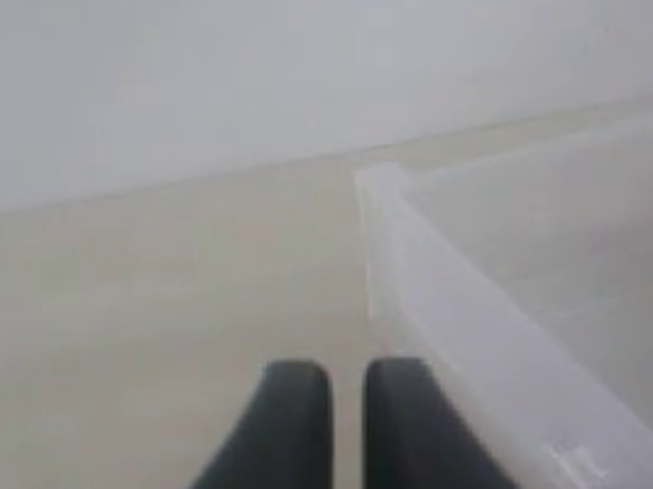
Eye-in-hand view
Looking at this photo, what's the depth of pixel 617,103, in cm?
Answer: The camera is 69.7 cm from pixel 617,103.
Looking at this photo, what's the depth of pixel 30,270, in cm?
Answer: The camera is 61.5 cm from pixel 30,270.
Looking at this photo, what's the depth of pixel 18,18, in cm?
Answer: The camera is 60.6 cm from pixel 18,18.
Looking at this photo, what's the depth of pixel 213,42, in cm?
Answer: The camera is 63.1 cm from pixel 213,42.
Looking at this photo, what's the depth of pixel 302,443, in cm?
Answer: The camera is 9.7 cm from pixel 302,443.
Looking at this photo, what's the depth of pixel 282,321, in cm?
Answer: The camera is 53.9 cm from pixel 282,321.
